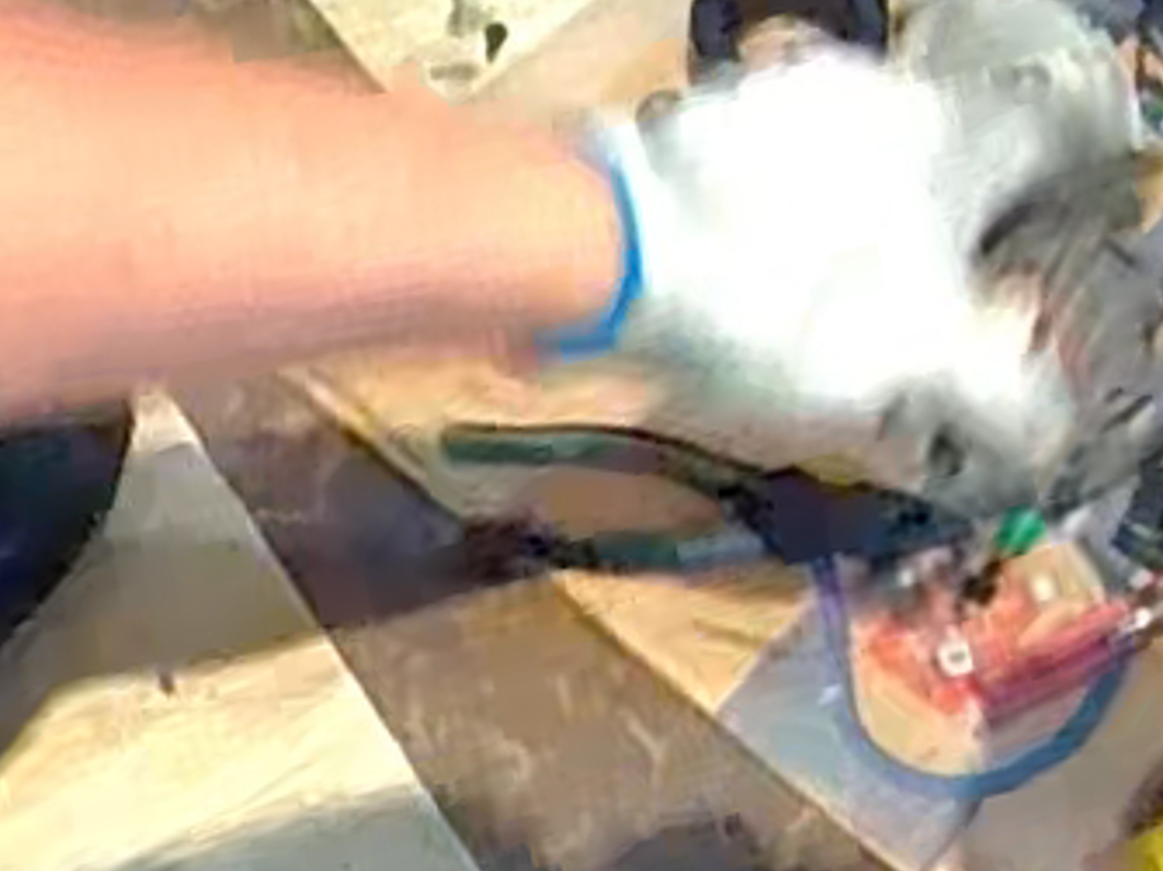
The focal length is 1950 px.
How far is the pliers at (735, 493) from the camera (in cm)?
75.4
